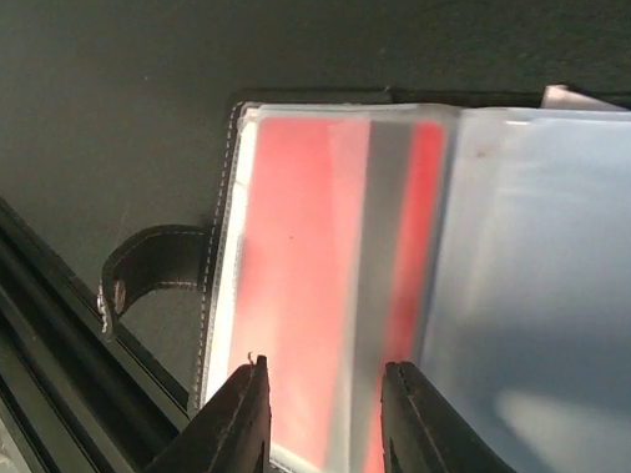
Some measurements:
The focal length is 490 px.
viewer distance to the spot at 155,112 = 174 mm.
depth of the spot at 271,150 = 130 mm.
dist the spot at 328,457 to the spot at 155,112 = 128 mm.
